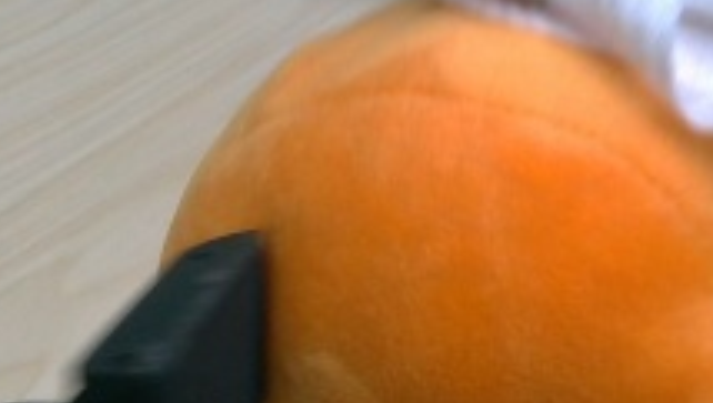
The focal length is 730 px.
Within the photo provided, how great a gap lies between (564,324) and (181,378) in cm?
3.7

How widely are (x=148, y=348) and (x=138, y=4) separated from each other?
288 mm

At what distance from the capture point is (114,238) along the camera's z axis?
225mm

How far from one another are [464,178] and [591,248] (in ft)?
0.050

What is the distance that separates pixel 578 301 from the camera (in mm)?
71

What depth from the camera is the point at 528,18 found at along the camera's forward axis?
0.353 feet

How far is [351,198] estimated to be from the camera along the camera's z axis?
8.1 cm

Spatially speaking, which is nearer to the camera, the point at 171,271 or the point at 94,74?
the point at 171,271

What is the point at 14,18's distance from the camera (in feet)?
1.042

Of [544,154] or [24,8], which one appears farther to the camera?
[24,8]

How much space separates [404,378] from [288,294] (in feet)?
0.056

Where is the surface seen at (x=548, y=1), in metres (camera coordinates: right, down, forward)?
(0.029, -0.031, 0.109)

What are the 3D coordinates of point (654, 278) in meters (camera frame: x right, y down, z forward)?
(0.031, 0.008, 0.072)

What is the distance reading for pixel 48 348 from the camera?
197mm

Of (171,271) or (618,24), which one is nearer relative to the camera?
(171,271)

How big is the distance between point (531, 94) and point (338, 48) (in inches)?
1.18

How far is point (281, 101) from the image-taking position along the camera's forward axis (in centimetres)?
9.5

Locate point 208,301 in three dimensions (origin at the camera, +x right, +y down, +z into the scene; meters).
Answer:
(-0.014, 0.010, 0.072)

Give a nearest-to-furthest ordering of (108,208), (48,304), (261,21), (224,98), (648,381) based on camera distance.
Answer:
(648,381) < (48,304) < (108,208) < (224,98) < (261,21)

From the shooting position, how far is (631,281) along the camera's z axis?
0.072 meters

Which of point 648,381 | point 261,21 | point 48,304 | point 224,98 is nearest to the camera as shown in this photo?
point 648,381

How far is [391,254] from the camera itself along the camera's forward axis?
0.254ft

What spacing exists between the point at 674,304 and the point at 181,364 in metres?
0.049
